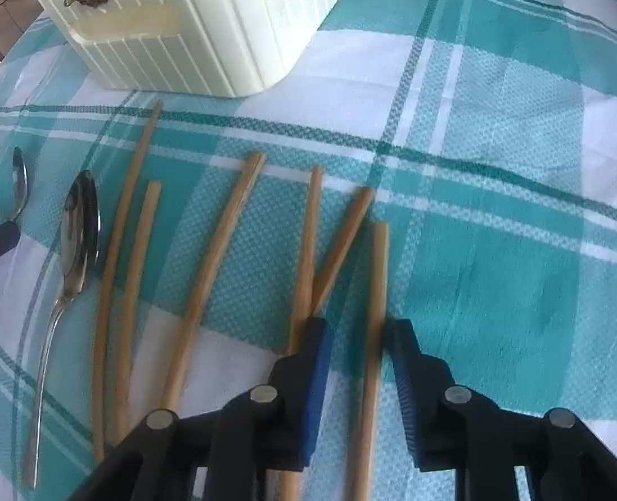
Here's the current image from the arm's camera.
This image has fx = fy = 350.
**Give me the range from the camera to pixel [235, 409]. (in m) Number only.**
0.08

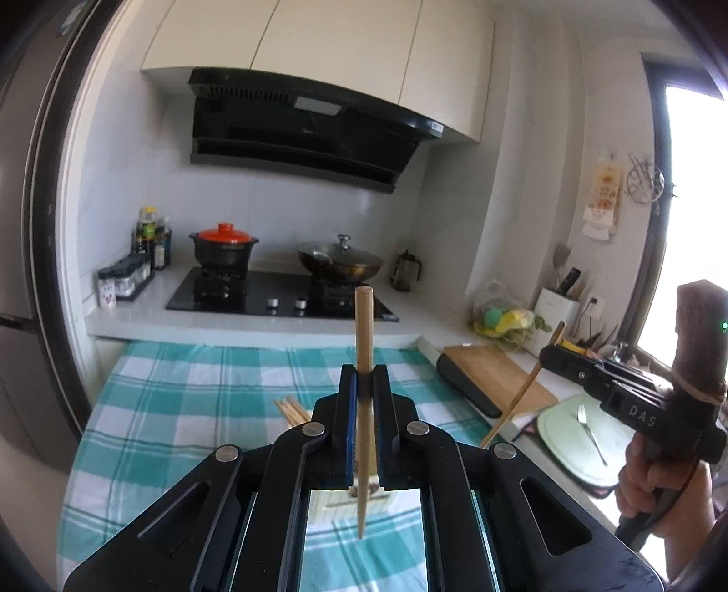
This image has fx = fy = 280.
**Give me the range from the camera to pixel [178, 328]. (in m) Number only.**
0.60

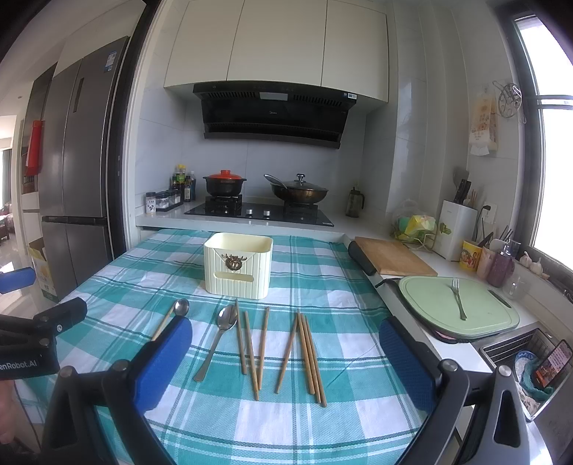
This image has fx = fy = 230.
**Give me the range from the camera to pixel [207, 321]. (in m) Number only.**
0.43

